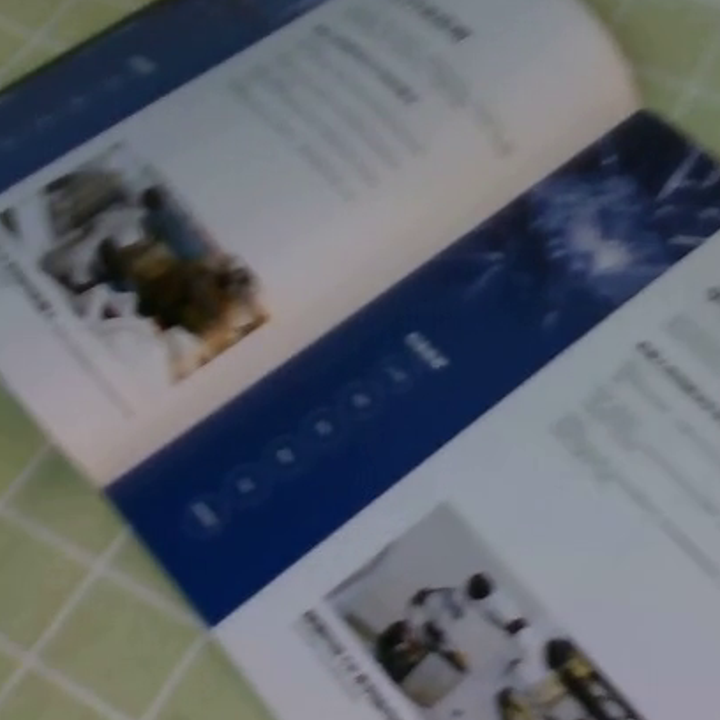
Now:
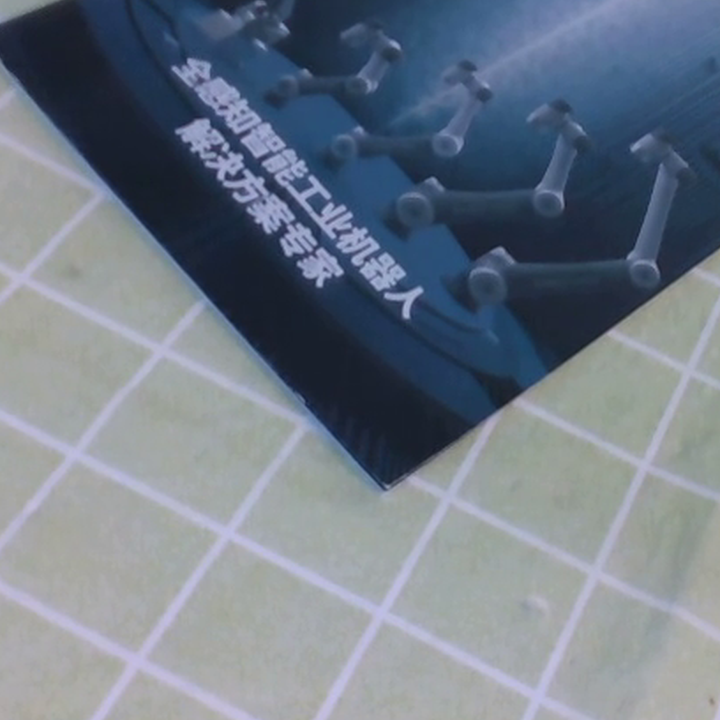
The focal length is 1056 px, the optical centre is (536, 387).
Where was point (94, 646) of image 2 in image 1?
out of view
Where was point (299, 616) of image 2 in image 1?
out of view
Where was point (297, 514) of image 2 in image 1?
out of view
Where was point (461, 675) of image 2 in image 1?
out of view
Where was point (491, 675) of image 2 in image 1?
out of view
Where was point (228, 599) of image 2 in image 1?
out of view
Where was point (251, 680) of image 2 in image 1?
out of view
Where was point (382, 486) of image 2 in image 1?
out of view
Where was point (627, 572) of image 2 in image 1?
out of view
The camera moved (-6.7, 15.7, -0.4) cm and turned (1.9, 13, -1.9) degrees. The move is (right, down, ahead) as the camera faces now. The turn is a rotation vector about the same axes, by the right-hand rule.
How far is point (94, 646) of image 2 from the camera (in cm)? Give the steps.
In image 1: out of view, so can't triangulate
Estimated depth ≈ 27.3 cm
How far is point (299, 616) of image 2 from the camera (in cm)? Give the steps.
In image 1: out of view, so can't triangulate
Estimated depth ≈ 28.6 cm
